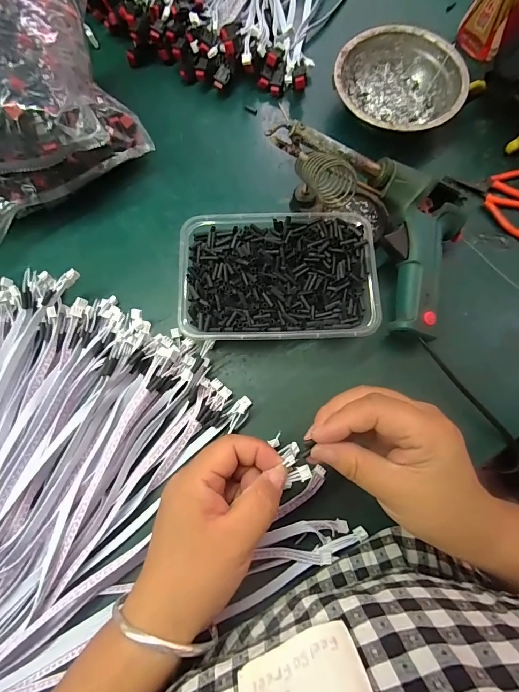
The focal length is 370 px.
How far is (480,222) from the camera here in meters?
0.360

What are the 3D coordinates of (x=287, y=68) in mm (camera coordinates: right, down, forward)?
(30, -295, 390)

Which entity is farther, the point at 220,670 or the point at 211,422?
the point at 211,422

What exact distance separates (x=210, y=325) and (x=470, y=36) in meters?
0.428

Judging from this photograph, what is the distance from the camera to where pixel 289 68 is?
0.390m

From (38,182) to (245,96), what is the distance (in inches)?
9.10

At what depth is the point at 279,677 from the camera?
0.172 m

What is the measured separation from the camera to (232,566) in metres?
0.195

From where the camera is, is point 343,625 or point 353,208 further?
point 353,208

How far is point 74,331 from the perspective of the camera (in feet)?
1.024

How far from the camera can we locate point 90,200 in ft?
1.196

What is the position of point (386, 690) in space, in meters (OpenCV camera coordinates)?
(0.054, 0.148, 0.158)

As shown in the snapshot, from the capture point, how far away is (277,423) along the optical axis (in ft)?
1.034

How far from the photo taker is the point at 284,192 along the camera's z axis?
369 millimetres

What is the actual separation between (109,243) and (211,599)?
30.8cm

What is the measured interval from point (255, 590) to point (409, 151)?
0.438 meters

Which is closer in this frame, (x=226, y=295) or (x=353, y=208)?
(x=226, y=295)

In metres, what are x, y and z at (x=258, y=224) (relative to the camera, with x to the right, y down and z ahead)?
(-0.001, -0.108, 0.324)

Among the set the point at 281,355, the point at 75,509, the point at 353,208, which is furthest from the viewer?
the point at 353,208

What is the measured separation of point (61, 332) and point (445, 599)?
32.3 cm

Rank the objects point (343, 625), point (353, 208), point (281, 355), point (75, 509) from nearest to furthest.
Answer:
point (343, 625) < point (75, 509) < point (281, 355) < point (353, 208)

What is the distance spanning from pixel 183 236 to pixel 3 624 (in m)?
0.318

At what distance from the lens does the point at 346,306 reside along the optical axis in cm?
31.3
